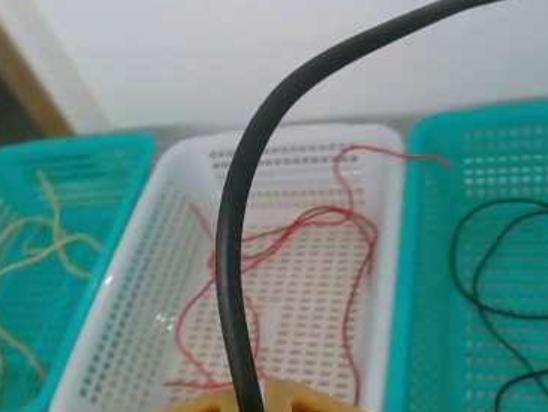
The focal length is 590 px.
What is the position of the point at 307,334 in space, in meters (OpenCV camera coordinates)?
(0.032, 0.123, 0.569)

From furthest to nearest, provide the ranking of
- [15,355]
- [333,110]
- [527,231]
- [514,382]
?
[333,110]
[15,355]
[527,231]
[514,382]

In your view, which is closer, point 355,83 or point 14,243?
point 355,83

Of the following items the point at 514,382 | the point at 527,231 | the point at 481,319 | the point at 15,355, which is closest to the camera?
the point at 514,382

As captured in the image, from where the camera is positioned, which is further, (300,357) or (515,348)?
(300,357)

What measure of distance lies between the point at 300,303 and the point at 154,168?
0.215 meters

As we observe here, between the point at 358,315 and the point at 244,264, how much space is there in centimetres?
14.3

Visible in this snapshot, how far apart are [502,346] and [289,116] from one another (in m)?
0.381

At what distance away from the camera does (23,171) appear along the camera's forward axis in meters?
0.766

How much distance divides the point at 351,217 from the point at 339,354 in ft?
0.521

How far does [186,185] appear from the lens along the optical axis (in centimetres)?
66.1

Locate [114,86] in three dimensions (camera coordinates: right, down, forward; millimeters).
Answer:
(-214, -161, 783)

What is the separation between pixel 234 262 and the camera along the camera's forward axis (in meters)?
0.081

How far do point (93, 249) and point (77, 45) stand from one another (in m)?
0.259

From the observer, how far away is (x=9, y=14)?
72.0 centimetres

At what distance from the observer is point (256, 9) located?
2.085 ft

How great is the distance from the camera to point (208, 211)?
0.682 metres

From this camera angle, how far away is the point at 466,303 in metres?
0.549

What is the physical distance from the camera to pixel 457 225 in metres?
0.605

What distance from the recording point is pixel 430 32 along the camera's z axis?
0.611 m

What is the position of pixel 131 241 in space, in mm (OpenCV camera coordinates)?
(-142, 36, 580)

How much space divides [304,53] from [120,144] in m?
0.241

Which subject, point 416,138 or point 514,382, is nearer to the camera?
point 514,382
